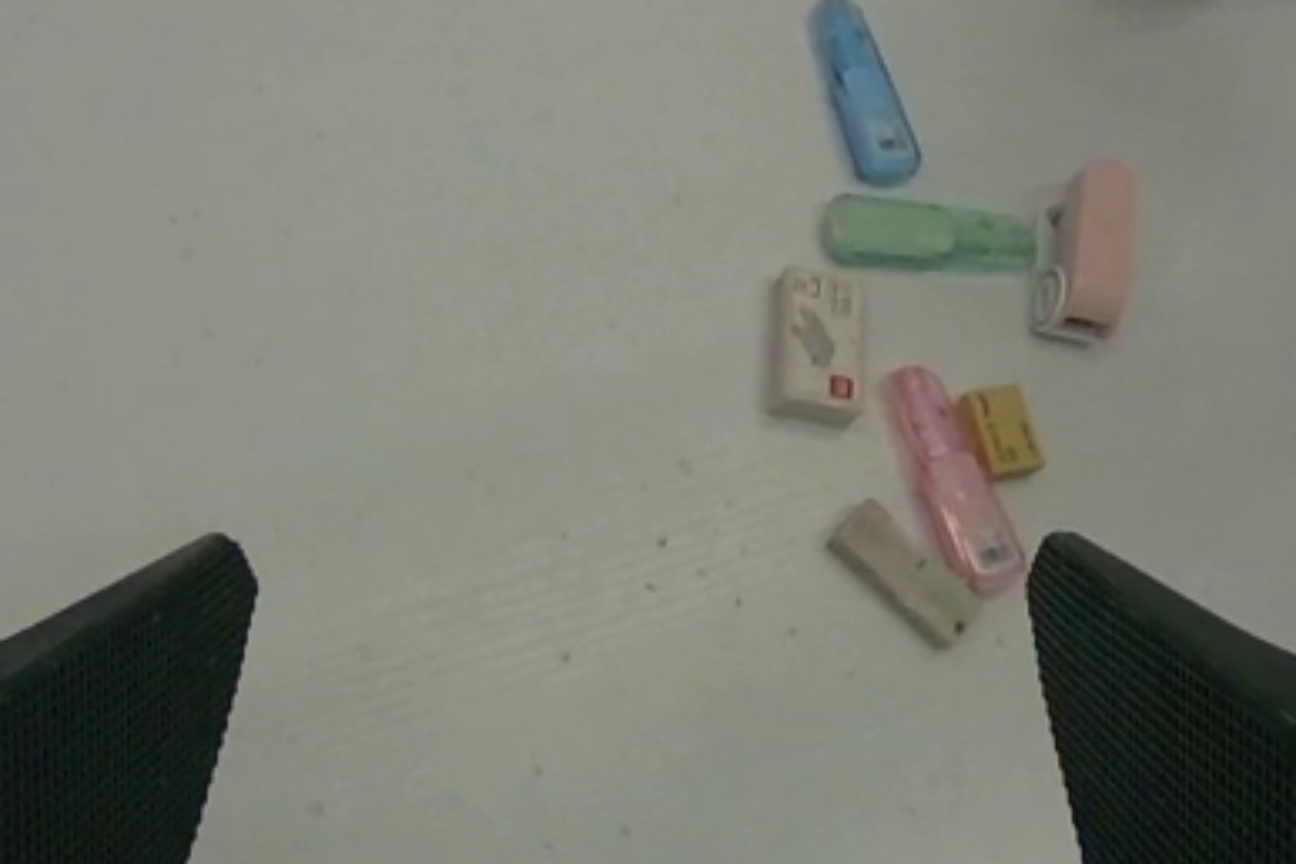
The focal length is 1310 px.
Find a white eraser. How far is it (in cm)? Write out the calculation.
Location: (815, 306)
Endpoints: (814, 420), (823, 272)
Size in the image = √((823 - 814)² + (420 - 272)²) = 148 px
Real size ≈ 5.5 cm
Distance from the camera = focal length × real size / size in the image = 1310 × 5.5 / 148 = 48.7 cm
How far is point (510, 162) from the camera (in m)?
0.476
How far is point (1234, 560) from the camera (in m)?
0.485
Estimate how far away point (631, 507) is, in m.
0.436
